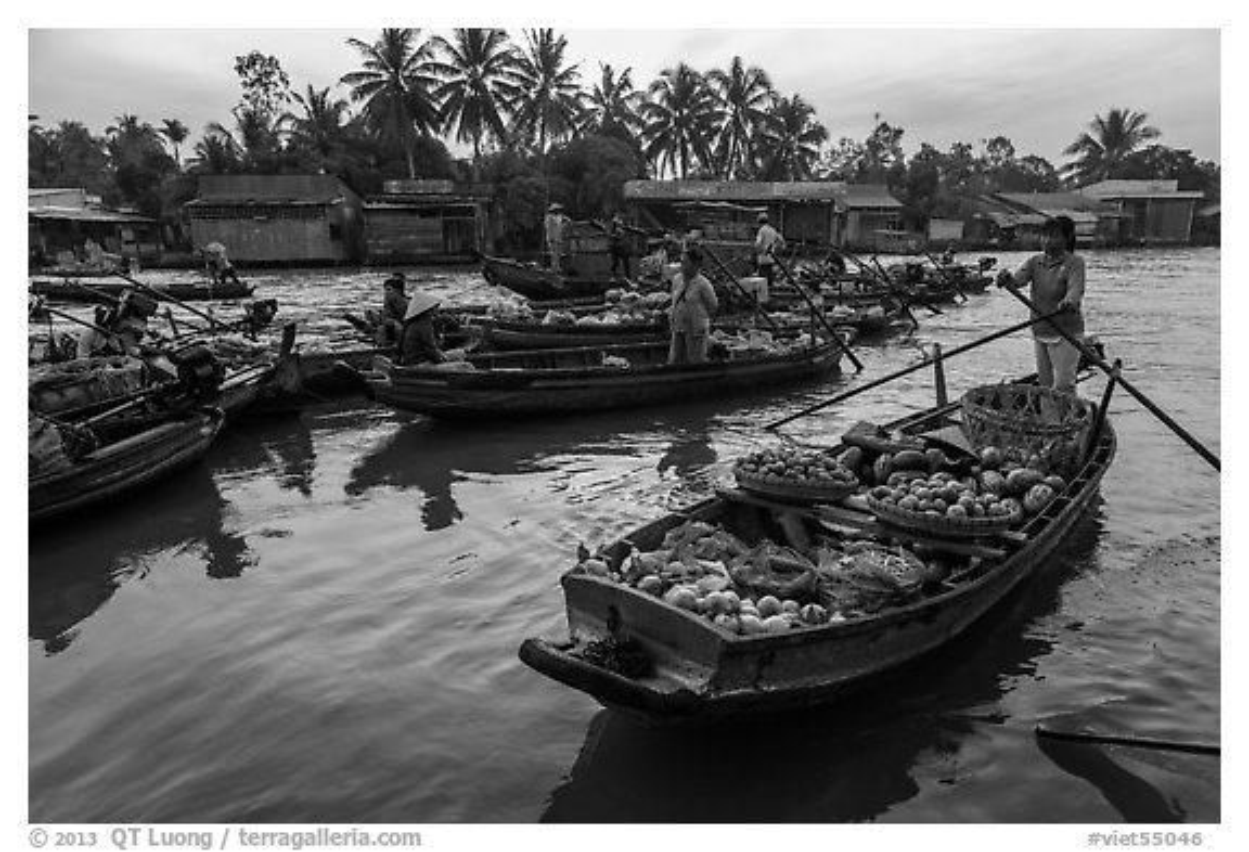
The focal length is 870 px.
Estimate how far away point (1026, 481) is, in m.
5.41
